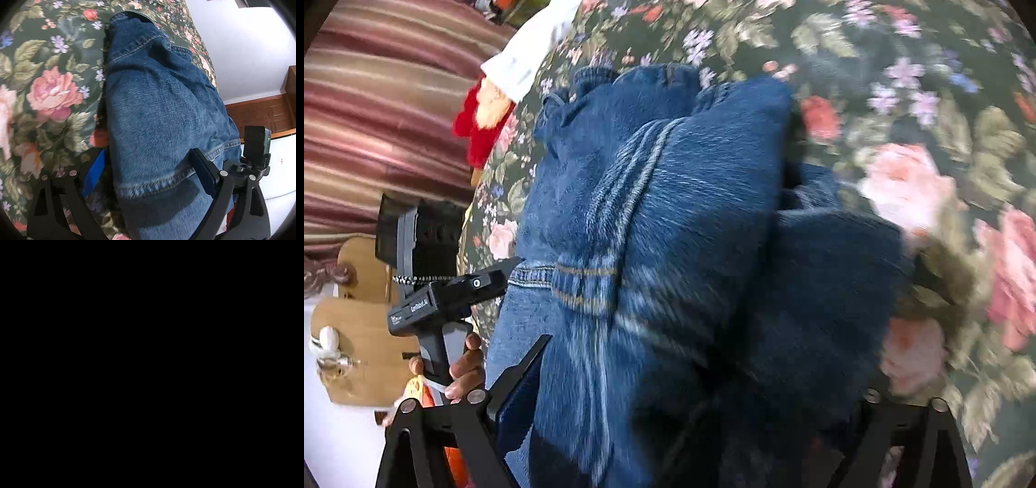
**how far is it the surface at (150, 135) to the surface at (79, 192)
(in m)**
~0.072 metres

**how far is it the surface at (129, 57) to the surface at (148, 139)
(in m)**
~0.090 metres

**how far is it the surface at (207, 106) to the surface at (220, 141)
(in m)**
~0.054 metres

**Estimate depth: the surface at (207, 106). (in m)**
~0.137 metres

